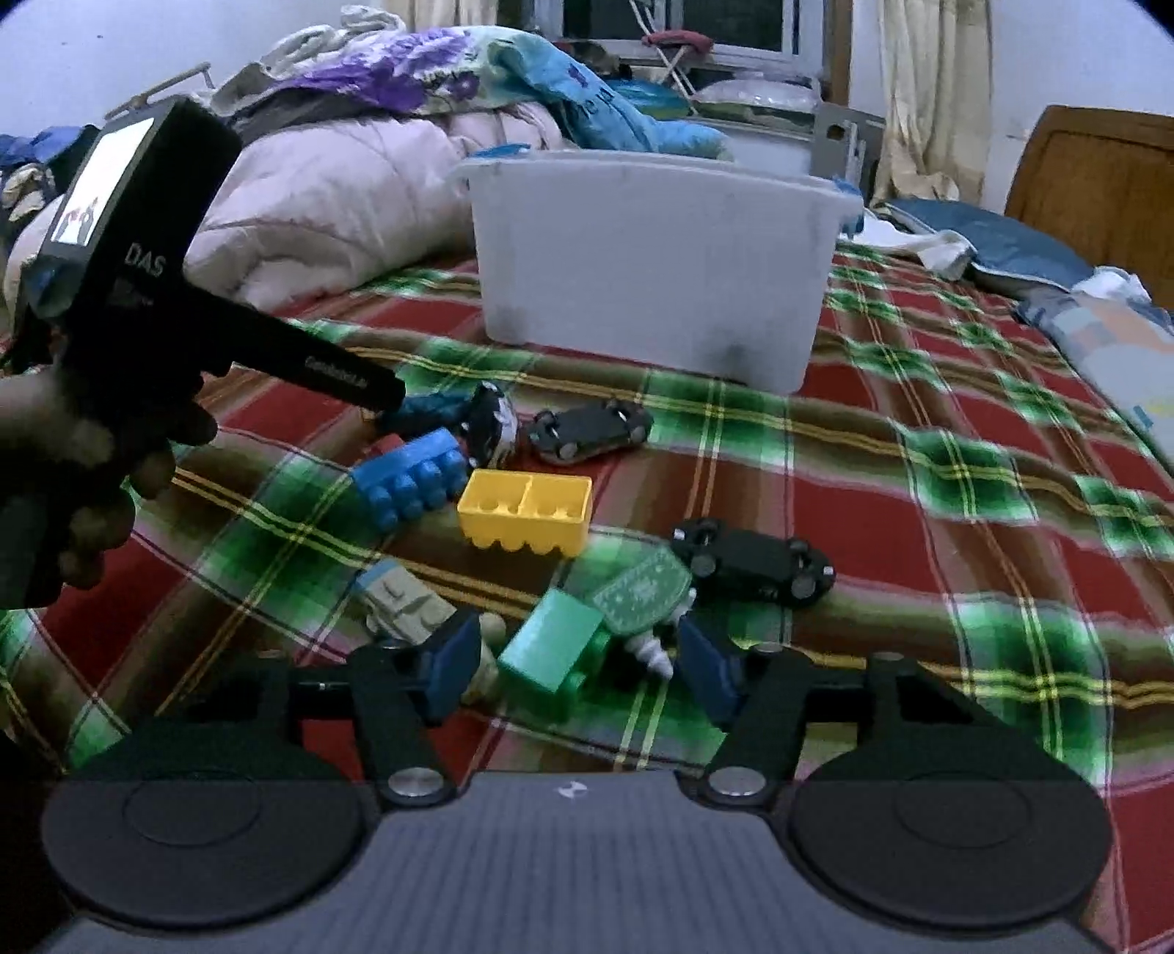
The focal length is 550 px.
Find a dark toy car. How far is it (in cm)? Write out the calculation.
Location: (564, 439)
Edges: (529, 442), (653, 422)
Apparent size = sqrt((653 - 529)^2 + (442 - 422)^2) = 126 px
Physical size: about 6.5 cm
Distance = focal length * physical size / apparent size = 550 * 6.5 / 126 = 28.4 cm
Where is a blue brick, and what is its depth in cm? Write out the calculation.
Location: (422, 475)
Edges: (368, 502), (463, 454)
Apparent size = sqrt((463 - 368)^2 + (502 - 454)^2) = 106 px
Physical size: about 4.6 cm
Distance = focal length * physical size / apparent size = 550 * 4.6 / 106 = 23.9 cm
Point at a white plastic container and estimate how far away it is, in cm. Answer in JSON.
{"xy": [682, 263], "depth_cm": 31.6}
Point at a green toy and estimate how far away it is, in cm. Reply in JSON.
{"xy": [556, 650], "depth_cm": 15.6}
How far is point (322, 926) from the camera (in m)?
0.032
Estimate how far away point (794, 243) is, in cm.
28.2
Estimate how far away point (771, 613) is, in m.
0.192
